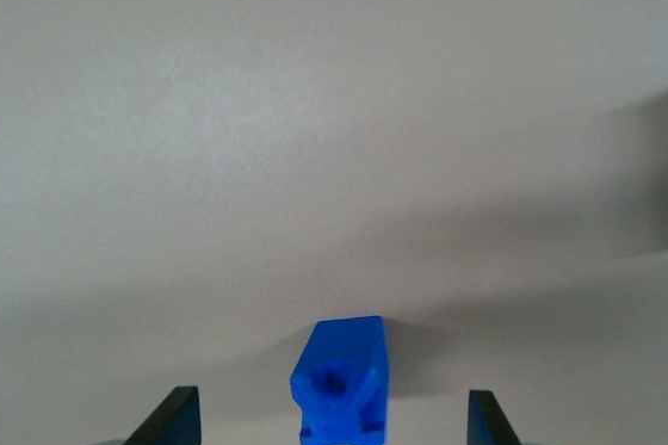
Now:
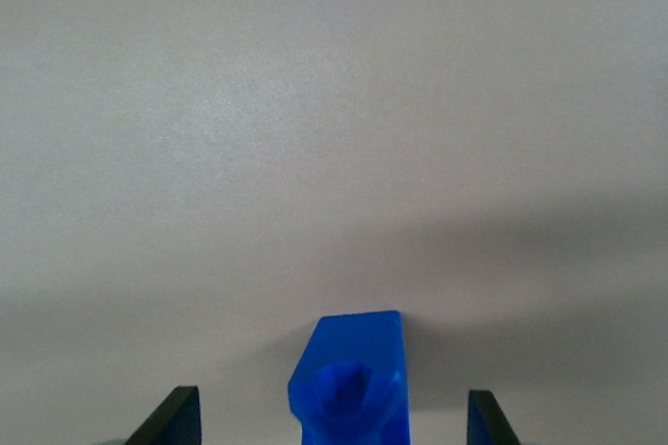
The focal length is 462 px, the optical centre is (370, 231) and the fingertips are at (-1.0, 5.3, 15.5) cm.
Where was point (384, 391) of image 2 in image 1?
[364, 383]
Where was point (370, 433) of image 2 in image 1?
[353, 414]
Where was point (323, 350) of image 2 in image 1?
[318, 350]
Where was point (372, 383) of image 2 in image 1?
[355, 377]
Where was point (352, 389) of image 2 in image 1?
[340, 381]
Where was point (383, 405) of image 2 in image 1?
[363, 393]
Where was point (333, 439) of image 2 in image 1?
[325, 419]
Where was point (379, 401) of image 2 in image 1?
[360, 390]
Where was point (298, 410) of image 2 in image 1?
[298, 398]
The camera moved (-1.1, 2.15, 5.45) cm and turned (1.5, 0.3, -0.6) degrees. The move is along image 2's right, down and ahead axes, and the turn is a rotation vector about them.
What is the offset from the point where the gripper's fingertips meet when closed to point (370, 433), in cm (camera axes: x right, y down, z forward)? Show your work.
In image 1: (353, 414)
Lens distortion: small
With the camera's turn undone = (353, 414) rotated by (-1.5, -0.3, 0.6) degrees = (348, 428)
Parallax in x = 348 - 370 = -22 px
Pixels from centre = 348 - 370 = -22 px
Depth = (focal length × move right - pixels from centre × move ahead) / parallax = (462 × (-1.1) - (-22) × 5.45) / (-22) = (-508.2 - (-119.9)) / (-22) = -388.3 / (-22) = 17.7 cm
Right of the camera = (x - centre x) × depth / focal length = (370 - 370) × 17.7 / 462 = 0.0 cm
Down from the camera = (y - centre y) × depth / focal length = (433 - 231) × 17.7 / 462 = 7.7 cm
From the fingertips = (right, down, depth) - fingertips = (0.0, 7.7, 17.7) - (-1.0, 5.3, 15.5) = (1.0, 2.4, 2.2) cm
Is that point where the fingertips would close? no
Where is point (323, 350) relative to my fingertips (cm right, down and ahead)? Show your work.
In image 1: (318, 350)
Lens distortion: small, but the point shifts too little to triangulate reliably
Estimated depth ≈ 20.9 cm
Right of the camera = (x - centre x) × depth / focal length = (323 - 370) × 20.9 / 462 = -2.1 cm
Down from the camera = (y - centre y) × depth / focal length = (350 - 231) × 20.9 / 462 = 5.4 cm
From the fingertips = (right, down, depth) - fingertips = (-2.1, 5.4, 20.9) - (-1.0, 5.3, 15.5) = (-1.1, 0.1, 5.4) cm
Is that point where the fingertips would close? no
